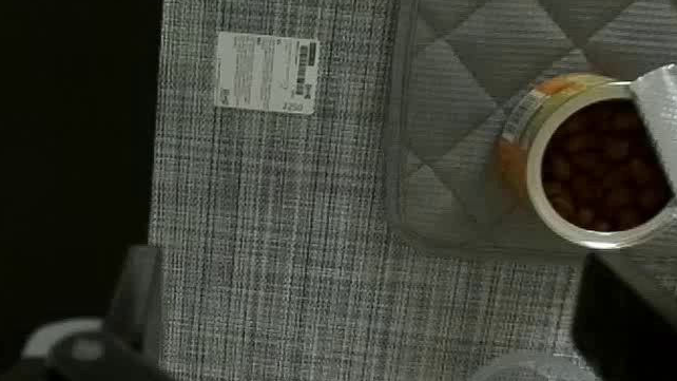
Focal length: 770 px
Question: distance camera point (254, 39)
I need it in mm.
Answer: About 461 mm

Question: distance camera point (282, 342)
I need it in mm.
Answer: About 513 mm

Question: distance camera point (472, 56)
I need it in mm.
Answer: About 467 mm

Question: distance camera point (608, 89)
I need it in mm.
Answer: About 421 mm

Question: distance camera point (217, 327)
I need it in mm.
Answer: About 508 mm

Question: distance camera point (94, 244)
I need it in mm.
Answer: About 491 mm

